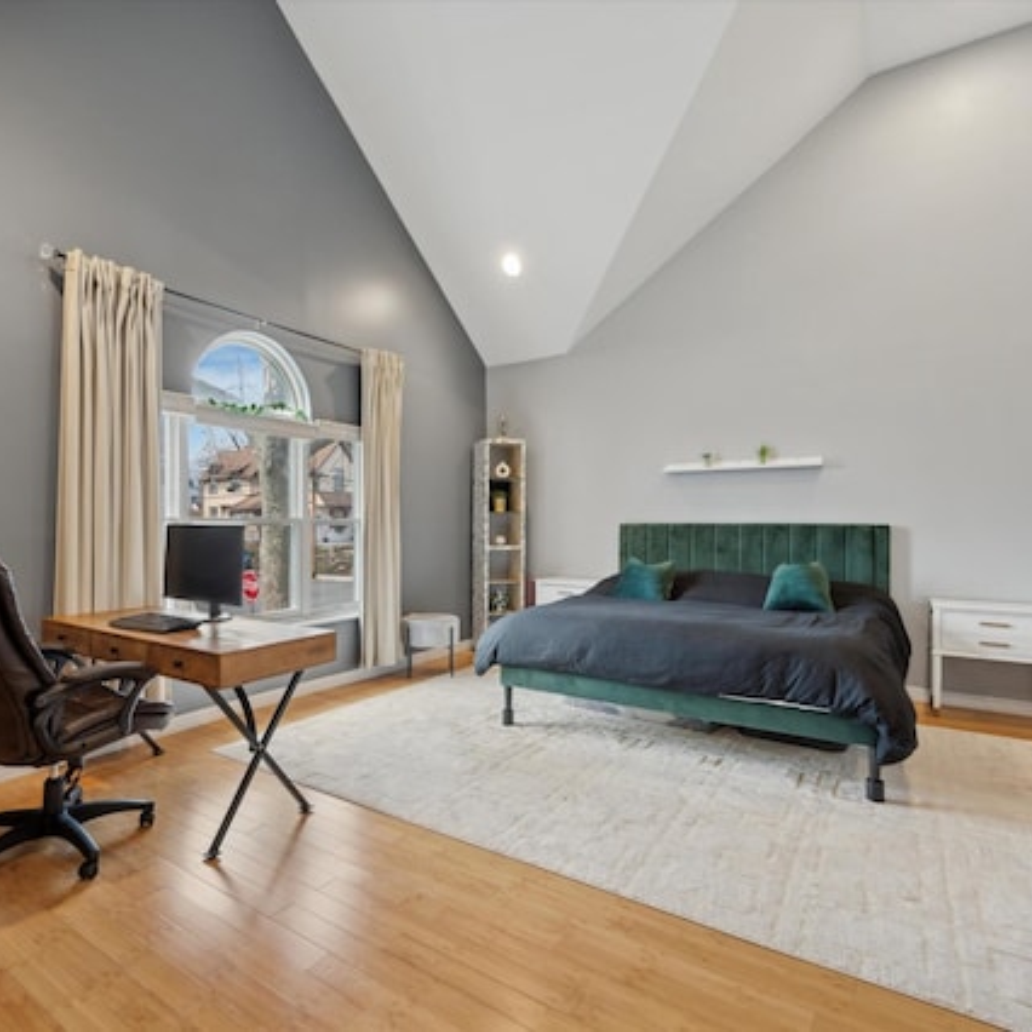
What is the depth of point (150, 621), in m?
2.805
